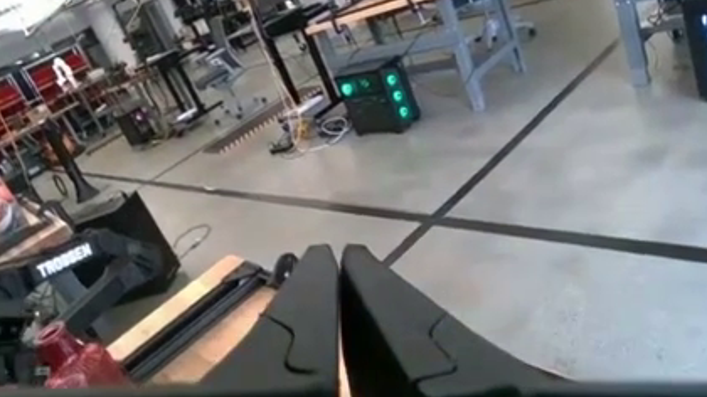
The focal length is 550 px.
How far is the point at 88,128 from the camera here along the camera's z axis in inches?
201.30

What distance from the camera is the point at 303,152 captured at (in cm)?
402.5

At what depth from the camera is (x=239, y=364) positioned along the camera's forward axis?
0.060 metres

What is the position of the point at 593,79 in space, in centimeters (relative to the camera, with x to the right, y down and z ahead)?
(137.6, -69.2, 329.1)

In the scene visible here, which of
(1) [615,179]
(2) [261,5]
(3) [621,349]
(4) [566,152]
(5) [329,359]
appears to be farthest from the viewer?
(2) [261,5]

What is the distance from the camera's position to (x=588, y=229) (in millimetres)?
2144

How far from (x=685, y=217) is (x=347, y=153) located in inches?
81.82

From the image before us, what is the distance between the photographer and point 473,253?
7.488 feet

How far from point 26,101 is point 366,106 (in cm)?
310.0

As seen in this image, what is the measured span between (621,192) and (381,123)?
5.726 feet

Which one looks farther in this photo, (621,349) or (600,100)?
(600,100)

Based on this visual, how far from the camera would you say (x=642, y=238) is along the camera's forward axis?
2.013 metres

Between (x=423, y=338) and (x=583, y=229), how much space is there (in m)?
2.252

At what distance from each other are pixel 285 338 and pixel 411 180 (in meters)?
2.944

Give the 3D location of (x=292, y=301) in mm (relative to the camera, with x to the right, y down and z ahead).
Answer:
(-9, 14, 76)

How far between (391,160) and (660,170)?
4.645 ft

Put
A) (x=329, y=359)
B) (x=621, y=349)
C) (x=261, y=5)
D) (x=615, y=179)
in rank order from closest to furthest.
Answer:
(x=329, y=359) → (x=621, y=349) → (x=615, y=179) → (x=261, y=5)

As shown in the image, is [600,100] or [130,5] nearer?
[600,100]

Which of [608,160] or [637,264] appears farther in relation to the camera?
[608,160]

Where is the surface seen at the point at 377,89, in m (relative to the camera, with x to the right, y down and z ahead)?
(0.148, -0.712, 3.570)

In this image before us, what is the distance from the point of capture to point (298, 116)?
13.413ft

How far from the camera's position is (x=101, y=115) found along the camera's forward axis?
5092 mm

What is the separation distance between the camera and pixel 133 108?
199.59 inches
